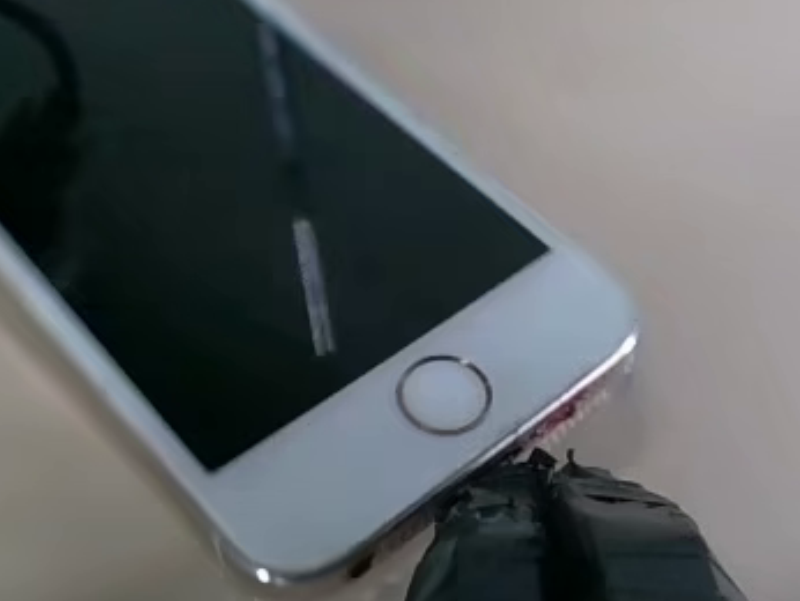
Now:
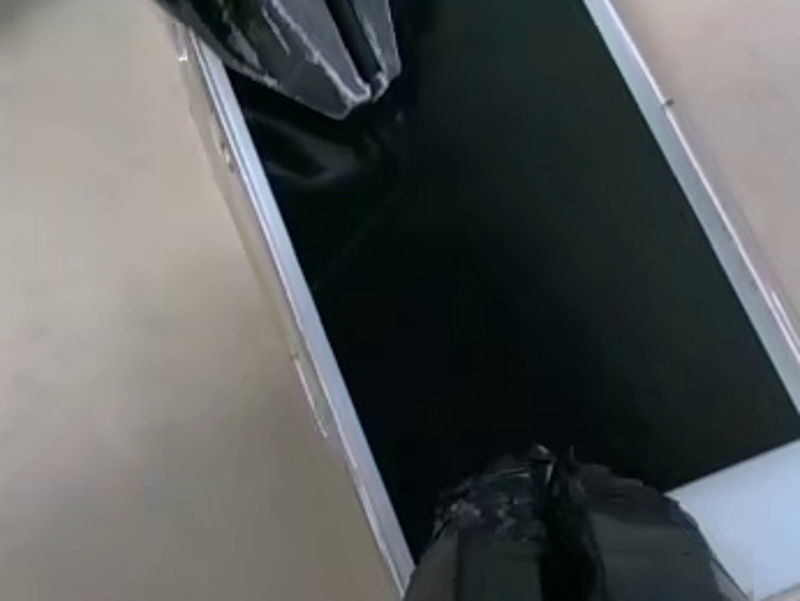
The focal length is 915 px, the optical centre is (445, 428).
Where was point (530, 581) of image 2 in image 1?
on the gripper
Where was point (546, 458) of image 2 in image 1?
on the gripper
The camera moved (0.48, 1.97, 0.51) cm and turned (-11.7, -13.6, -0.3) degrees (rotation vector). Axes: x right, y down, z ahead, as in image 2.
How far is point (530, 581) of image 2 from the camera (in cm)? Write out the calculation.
In image 1: it moves with the camera, so can't triangulate
Depth by eye ≈ 6.9 cm
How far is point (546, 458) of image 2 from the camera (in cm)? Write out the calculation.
In image 1: it moves with the camera, so can't triangulate
Depth by eye ≈ 9.2 cm
